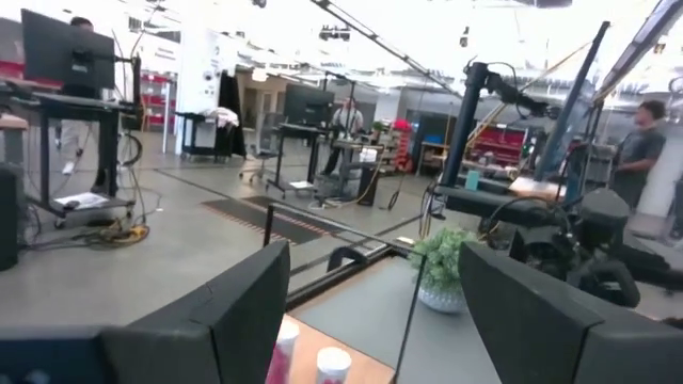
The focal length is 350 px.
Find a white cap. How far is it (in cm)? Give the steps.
Location: (333, 357)
Edge pixels: (317, 361), (350, 361)
Apparent size = 350 - 317 = 33 px
Physical size: about 2.9 cm
Distance = focal length * physical size / apparent size = 350 * 2.9 / 33 = 30.8 cm
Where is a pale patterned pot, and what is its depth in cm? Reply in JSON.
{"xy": [444, 302], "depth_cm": 51.1}
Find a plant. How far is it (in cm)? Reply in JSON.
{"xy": [440, 246], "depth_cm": 57.1}
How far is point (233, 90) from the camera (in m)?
3.977
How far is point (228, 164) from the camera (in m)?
4.290
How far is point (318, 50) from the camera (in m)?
4.269
